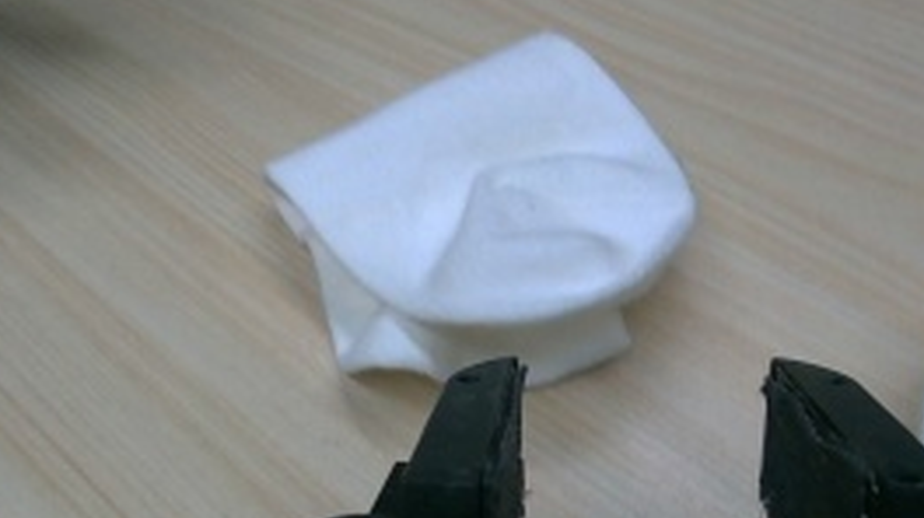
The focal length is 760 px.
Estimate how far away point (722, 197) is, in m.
0.191
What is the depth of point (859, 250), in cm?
18.1
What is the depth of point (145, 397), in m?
0.157
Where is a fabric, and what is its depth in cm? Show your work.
Location: (488, 208)
Edges: (326, 306), (668, 154)
Apparent span = sqrt((668 - 326)**2 + (306 - 154)**2) = 374 px
True span ~ 8.3 cm
Depth = focal length * true span / apparent span = 760 * 8.3 / 374 = 16.9 cm
